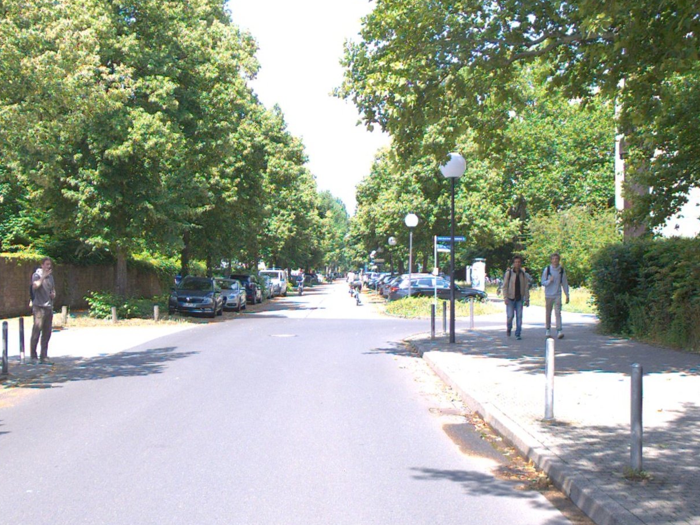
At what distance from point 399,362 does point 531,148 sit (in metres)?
55.4

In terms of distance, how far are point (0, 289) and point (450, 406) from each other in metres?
22.4

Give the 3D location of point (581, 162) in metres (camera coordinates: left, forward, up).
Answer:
(-17.44, 71.71, 7.21)

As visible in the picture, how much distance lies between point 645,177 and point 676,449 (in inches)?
738

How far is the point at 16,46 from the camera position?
12.1 m

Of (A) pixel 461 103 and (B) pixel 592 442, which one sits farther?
(A) pixel 461 103

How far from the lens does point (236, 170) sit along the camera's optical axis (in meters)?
41.5

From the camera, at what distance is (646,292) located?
820 inches

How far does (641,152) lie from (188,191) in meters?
17.8

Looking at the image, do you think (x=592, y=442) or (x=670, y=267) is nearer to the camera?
(x=592, y=442)

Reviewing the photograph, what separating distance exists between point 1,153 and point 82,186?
51.2ft

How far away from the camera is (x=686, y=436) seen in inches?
336

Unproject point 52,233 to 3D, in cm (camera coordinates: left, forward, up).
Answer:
(1183, 3635, 112)

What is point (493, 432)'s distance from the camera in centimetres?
1004

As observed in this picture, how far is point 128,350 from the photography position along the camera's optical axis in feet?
63.4

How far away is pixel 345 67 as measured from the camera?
16.4 meters

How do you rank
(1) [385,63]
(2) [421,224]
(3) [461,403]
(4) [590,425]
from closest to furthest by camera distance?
(4) [590,425]
(3) [461,403]
(1) [385,63]
(2) [421,224]

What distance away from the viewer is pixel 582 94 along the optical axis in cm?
1770

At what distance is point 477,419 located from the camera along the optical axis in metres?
10.4

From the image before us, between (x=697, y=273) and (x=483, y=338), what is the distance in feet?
17.4

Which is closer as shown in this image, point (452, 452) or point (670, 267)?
point (452, 452)

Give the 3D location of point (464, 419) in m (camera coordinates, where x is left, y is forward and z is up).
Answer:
(-1.27, 10.40, -1.66)

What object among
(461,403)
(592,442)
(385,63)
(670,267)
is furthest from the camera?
(670,267)
